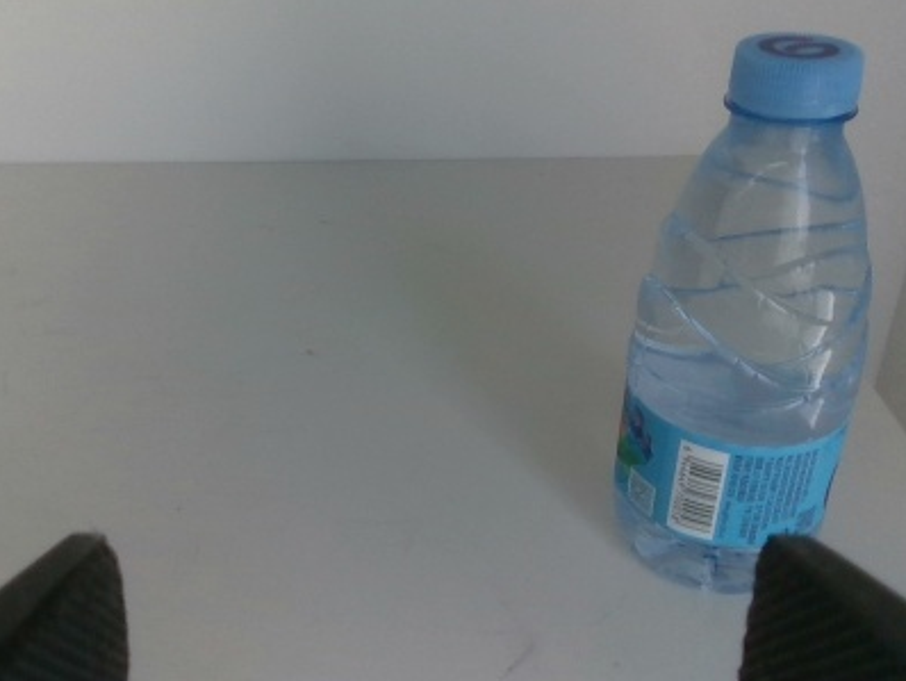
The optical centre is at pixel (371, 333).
Taking the camera as the origin, where is the bottle? Express it as x, y, z in inches along x right, y down, z forward.
=> (3.9, 0.1, 10.7)
